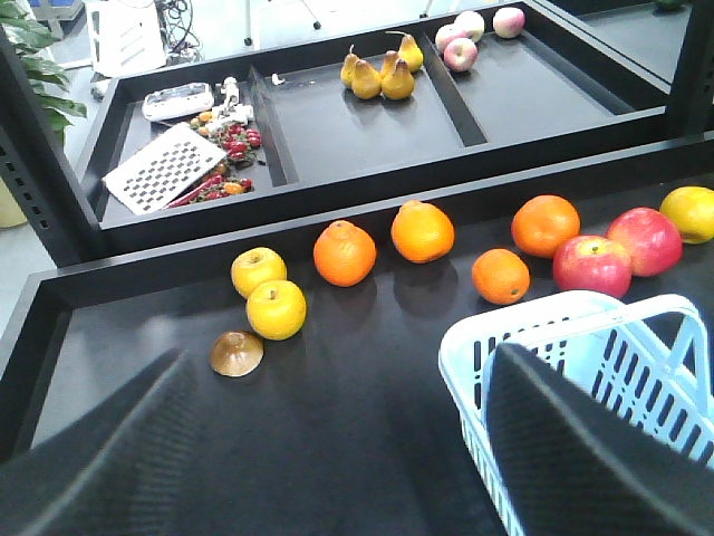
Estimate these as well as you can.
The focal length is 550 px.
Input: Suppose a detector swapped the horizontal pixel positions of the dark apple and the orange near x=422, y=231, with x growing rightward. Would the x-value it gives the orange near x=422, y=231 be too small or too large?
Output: too large
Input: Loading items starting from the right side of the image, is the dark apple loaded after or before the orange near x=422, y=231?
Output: before
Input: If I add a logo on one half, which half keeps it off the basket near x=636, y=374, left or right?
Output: left
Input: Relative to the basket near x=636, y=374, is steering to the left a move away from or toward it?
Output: away from
